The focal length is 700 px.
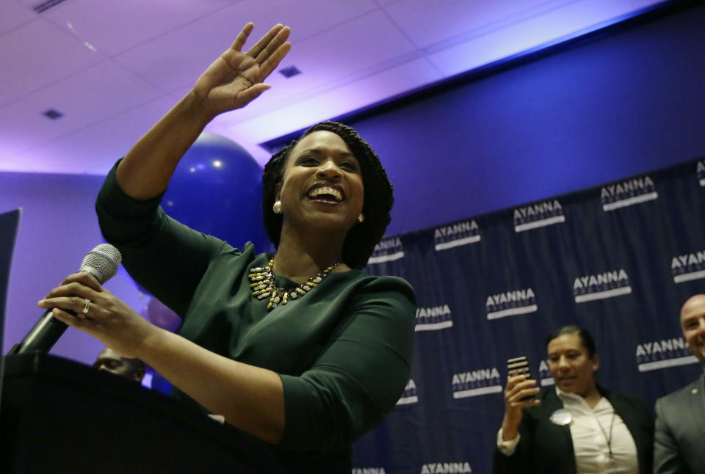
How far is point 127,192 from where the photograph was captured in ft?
3.55

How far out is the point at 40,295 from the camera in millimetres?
5465

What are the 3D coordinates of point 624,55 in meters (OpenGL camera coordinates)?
(1.75, 1.17, -4.51)

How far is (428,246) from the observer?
14.9 feet

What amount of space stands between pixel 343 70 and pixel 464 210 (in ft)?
4.19

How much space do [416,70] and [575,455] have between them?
2831 mm

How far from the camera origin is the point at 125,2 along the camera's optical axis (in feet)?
12.9

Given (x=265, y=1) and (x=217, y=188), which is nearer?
(x=217, y=188)

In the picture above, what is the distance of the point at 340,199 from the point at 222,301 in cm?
34

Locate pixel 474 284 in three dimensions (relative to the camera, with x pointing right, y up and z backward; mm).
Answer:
(753, -292, -4316)

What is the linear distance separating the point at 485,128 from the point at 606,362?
5.98 ft

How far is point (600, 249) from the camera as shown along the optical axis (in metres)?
4.01

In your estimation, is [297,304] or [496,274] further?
[496,274]

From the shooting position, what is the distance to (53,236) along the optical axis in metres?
5.61

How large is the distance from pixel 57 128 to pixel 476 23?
3059mm

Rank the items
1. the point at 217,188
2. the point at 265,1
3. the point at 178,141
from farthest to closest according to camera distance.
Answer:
the point at 265,1 → the point at 217,188 → the point at 178,141

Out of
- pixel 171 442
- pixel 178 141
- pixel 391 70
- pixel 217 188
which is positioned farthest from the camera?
pixel 391 70

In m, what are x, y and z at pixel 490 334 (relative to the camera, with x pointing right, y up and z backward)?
(0.82, -0.58, -4.17)

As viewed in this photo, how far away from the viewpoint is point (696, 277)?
146 inches

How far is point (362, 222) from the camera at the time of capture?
153cm

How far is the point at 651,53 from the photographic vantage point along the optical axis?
4418 millimetres

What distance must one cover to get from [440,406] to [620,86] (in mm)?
2303

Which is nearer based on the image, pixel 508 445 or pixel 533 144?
pixel 508 445
